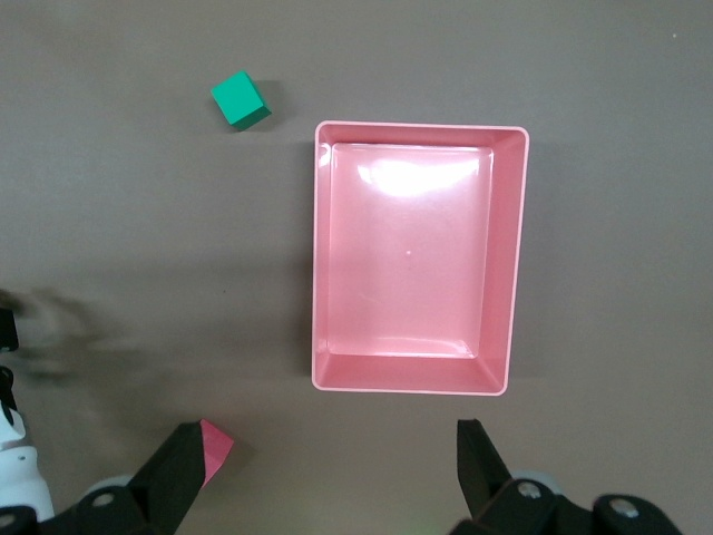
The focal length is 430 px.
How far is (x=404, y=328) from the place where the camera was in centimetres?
62.3

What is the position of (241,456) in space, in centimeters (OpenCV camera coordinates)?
(-18.2, 28.9, 66.3)

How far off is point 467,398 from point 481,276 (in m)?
0.184

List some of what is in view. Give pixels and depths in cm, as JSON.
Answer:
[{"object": "pink bin", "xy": [323, 255], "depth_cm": 56.0}]

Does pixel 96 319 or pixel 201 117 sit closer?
pixel 201 117

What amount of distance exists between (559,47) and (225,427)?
0.712 m

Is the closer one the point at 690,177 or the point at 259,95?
the point at 259,95

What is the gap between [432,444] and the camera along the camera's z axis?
2.140 ft

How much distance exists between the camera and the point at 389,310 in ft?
2.031

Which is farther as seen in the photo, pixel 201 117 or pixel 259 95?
pixel 201 117

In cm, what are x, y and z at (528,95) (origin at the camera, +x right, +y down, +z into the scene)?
(22.4, -23.0, 56.6)

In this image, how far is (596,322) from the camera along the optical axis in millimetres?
615

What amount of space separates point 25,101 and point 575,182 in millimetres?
758

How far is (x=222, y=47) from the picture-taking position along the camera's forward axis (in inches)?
22.28

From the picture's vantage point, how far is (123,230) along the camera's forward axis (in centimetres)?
61.0

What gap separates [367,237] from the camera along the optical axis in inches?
23.72

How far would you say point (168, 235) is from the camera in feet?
1.999

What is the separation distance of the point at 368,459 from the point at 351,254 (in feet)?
1.043
